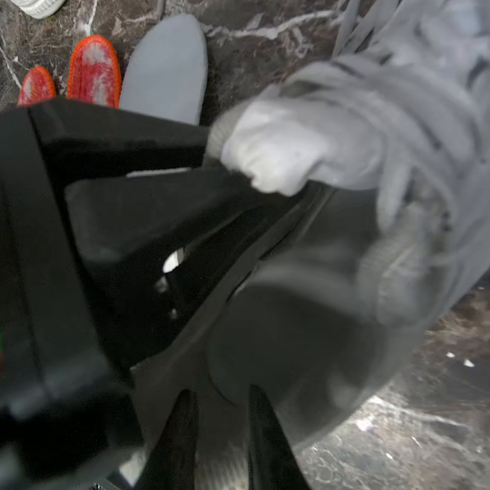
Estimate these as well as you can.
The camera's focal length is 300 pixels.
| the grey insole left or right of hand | left |
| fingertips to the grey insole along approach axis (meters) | 0.197 |
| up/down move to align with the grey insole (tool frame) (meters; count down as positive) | -0.092 |
